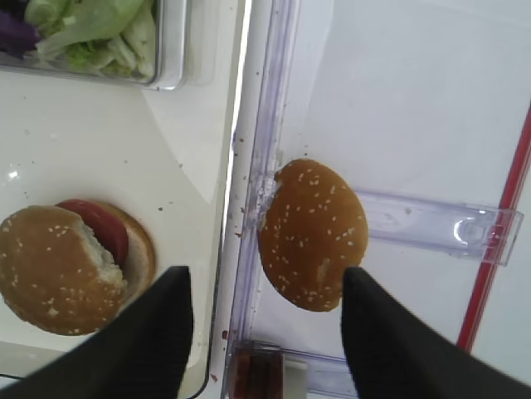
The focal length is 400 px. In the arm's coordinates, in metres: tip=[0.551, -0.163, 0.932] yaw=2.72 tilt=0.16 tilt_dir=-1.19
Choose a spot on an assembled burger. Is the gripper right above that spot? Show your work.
Assembled burger: at (70, 266)
Going straight down, the gripper lands at: (287, 196)
Gap right in the image ≈ -0.125 m
Gap up in the image ≈ -0.045 m
Image right, in the arm's axes = (cos(yaw), sin(yaw)) = (cos(2.72), sin(2.72)) = (-0.912, 0.409)
Image up, in the arm's axes = (-sin(yaw), cos(yaw)) = (-0.409, -0.912)
Move = gap right × image right + gap up × image up = -0.125 × (-0.912, 0.409) + (-0.045) × (-0.409, -0.912) = (0.132, -0.010) m
Target = tip + move = (0.551, -0.163) + (0.132, -0.010) = (0.683, -0.173) m
Length of the move = √(0.132² + (-0.010)²) = 0.132 m
Lined up (within 0.02 m)? 0.132 ≥ 0.02, so no
